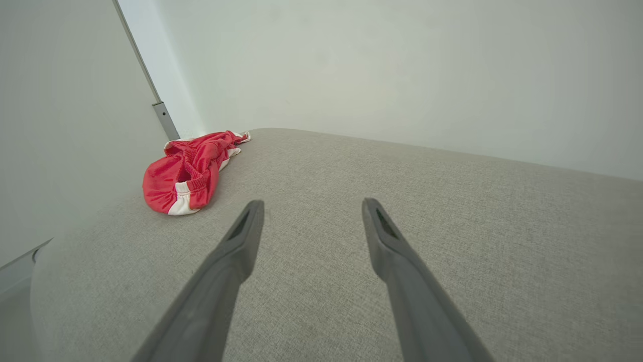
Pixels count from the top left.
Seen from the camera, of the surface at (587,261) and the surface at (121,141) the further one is the surface at (121,141).
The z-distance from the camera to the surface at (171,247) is 11 in.
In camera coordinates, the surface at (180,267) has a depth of 9 in.
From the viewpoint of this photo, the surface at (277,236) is 10 in away.
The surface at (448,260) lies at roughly 7 in from the camera.
